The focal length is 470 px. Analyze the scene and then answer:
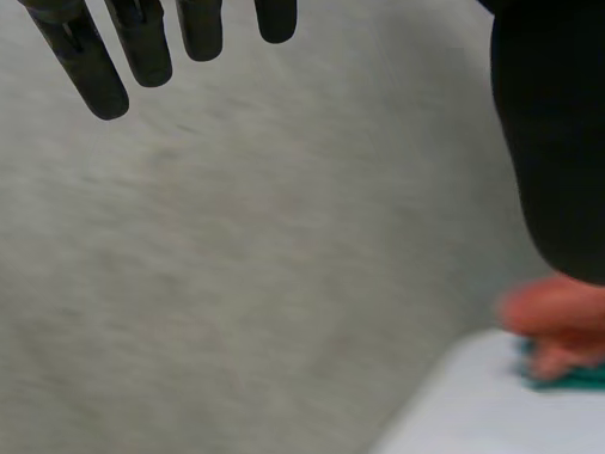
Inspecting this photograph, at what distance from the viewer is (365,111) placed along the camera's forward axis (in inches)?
39.80

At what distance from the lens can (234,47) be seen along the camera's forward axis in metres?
0.875

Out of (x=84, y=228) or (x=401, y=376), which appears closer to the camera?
(x=84, y=228)

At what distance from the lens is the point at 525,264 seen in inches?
44.53

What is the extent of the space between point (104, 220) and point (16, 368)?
211 mm

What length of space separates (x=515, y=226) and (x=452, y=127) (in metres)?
0.291

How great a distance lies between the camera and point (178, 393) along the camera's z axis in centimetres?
60.9

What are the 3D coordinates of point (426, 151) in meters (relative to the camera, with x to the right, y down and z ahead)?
(0.282, -0.173, 1.075)

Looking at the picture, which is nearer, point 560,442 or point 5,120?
point 560,442

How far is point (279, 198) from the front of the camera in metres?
0.808

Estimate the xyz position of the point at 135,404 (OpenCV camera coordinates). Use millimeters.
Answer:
(-207, 221, 577)

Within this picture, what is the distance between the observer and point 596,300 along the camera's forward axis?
529mm

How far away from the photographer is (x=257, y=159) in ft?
2.663

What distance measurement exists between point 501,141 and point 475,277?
1.489 ft

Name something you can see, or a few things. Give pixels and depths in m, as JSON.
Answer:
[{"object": "orange cloth", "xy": [585, 321], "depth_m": 0.548}]

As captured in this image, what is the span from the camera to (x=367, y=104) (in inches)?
40.31

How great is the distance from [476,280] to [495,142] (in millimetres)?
436

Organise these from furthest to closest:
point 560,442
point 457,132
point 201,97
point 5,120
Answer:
point 457,132 > point 201,97 > point 5,120 > point 560,442
